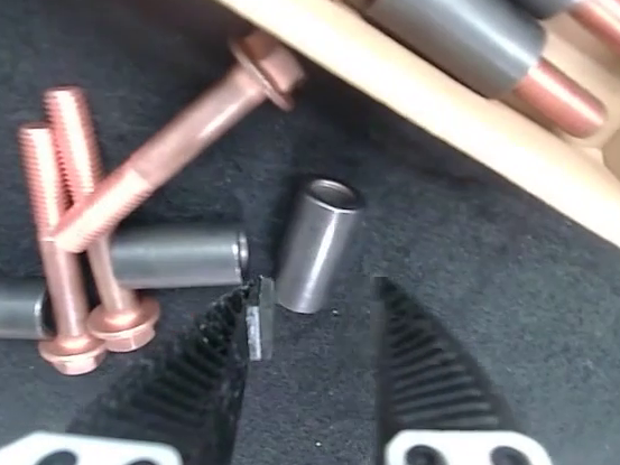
Prompt: What's the camera's distance to the spot at pixel 55,230? Round it.
Response: 6 in

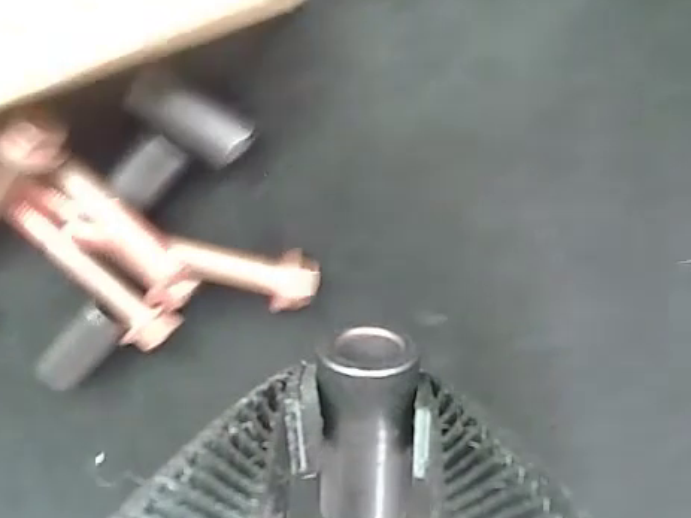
Prompt: What's the camera's distance to the spot at pixel 279,279? Round it.
Response: 9 in

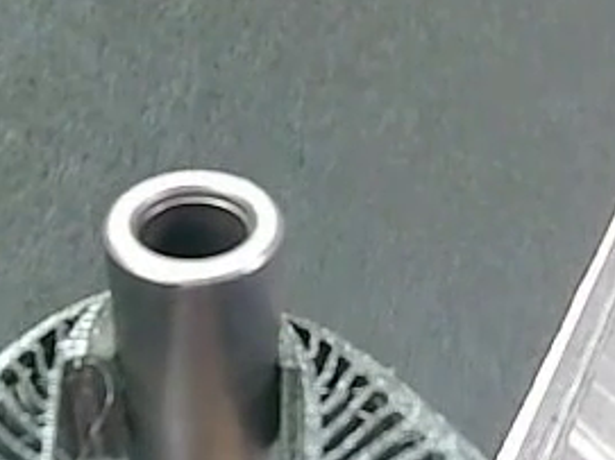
Prompt: What's the camera's distance to the spot at pixel 502,225? Round it.
Response: 12 in

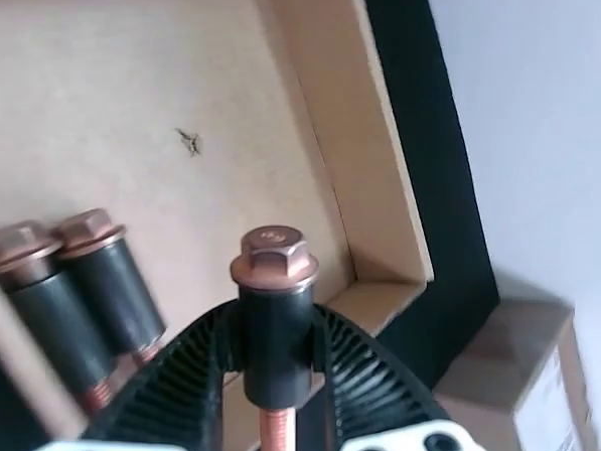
Prompt: What's the camera's distance to the spot at pixel 87,241? Round it.
Response: 6 in

